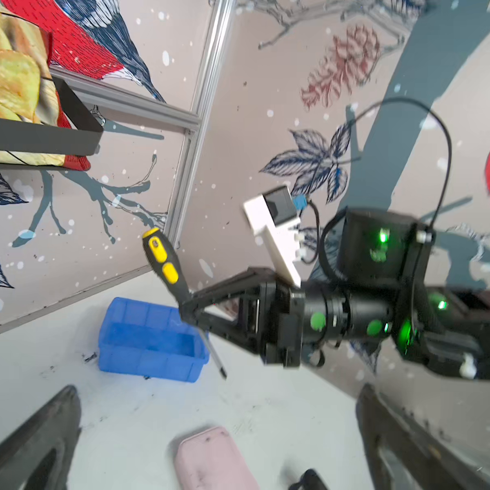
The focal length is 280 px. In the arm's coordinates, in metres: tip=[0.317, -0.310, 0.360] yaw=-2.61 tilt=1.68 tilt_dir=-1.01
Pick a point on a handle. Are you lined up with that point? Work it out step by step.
Handle: at (159, 250)
Spot straight below the gripper: below the image
Gap right in the image ≈ -0.042 m
Gap up in the image ≈ 0.159 m
Image right, in the arm's axes = (cos(yaw), sin(yaw)) = (cos(-2.61), sin(-2.61)) = (-0.862, -0.507)
Image up, in the arm's axes = (-sin(yaw), cos(yaw)) = (0.507, -0.862)
Move = gap right × image right + gap up × image up = -0.042 × (-0.862, -0.507) + 0.159 × (0.507, -0.862) = (0.117, -0.116) m
New position = tip + move = (0.317, -0.310) + (0.117, -0.116) = (0.434, -0.426) m
Distance to move = √(0.117² + (-0.116)²) = 0.165 m
Lined up (within 0.02 m)? 0.165 ≥ 0.02, so no
